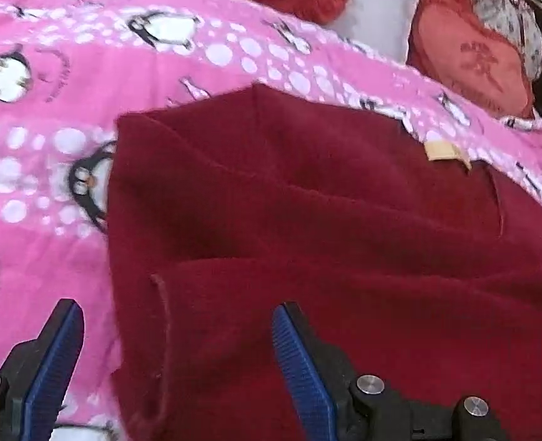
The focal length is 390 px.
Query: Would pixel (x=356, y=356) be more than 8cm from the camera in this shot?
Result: yep
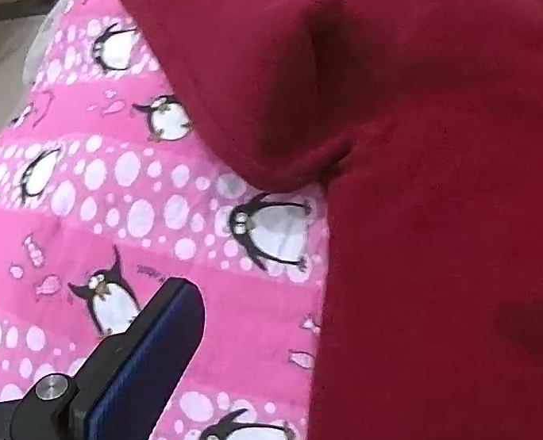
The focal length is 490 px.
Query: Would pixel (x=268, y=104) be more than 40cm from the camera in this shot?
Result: nope
